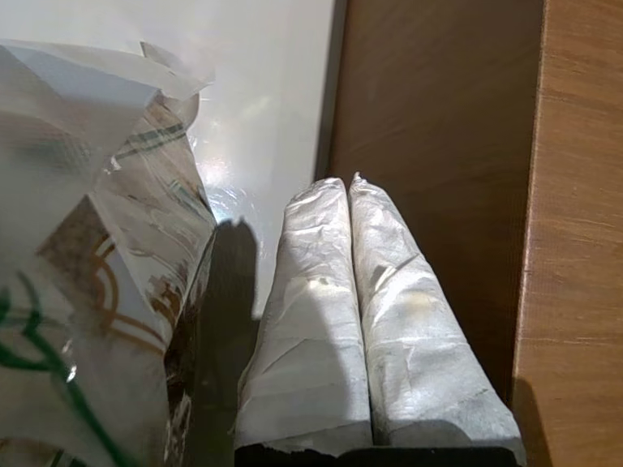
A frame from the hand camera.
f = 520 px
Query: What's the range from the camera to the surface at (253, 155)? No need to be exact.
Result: about 23 centimetres
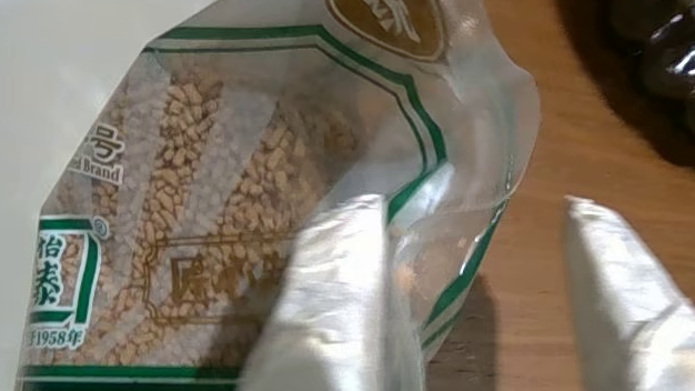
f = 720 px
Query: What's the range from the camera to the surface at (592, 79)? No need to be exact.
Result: about 18 centimetres
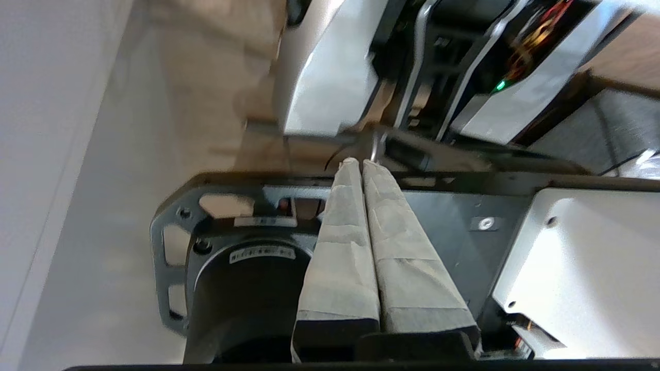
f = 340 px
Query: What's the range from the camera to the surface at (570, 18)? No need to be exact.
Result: about 55 centimetres
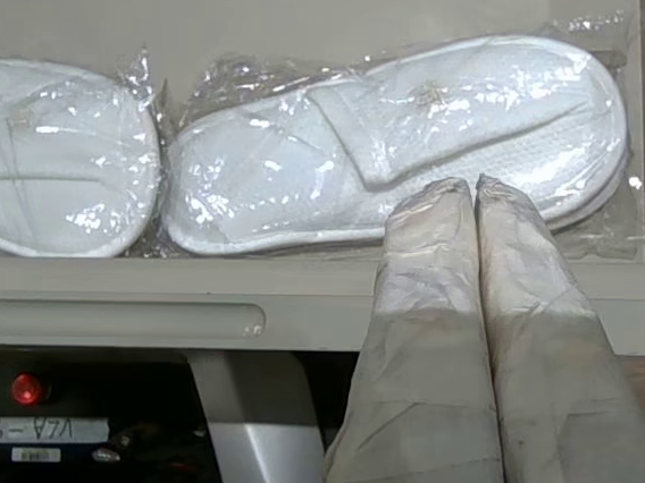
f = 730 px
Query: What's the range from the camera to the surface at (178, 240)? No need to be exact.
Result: about 43 centimetres
